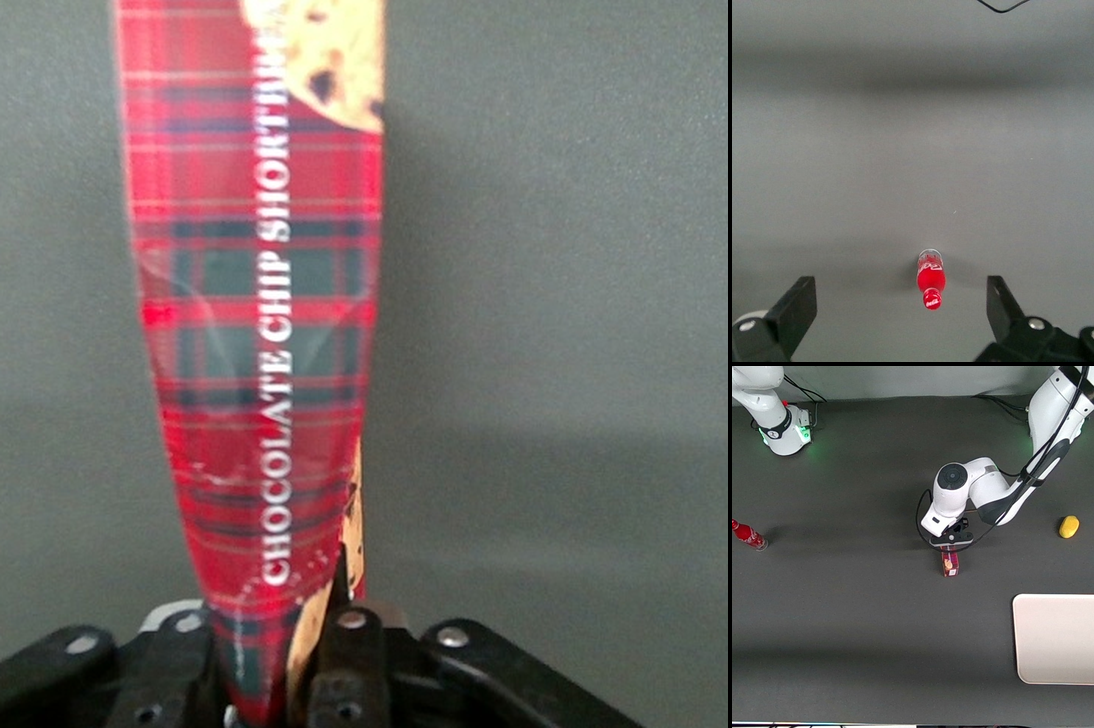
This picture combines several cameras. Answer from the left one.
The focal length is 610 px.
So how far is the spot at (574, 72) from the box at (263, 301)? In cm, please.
Approx. 13.3 centimetres

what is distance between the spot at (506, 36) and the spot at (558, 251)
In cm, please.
Approx. 6.1 centimetres

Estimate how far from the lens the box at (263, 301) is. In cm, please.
Approx. 8.9 centimetres

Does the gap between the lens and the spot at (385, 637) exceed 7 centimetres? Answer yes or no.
Yes

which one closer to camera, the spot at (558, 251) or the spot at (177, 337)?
The spot at (177, 337)

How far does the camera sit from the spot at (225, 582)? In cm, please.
Approx. 9.7 centimetres

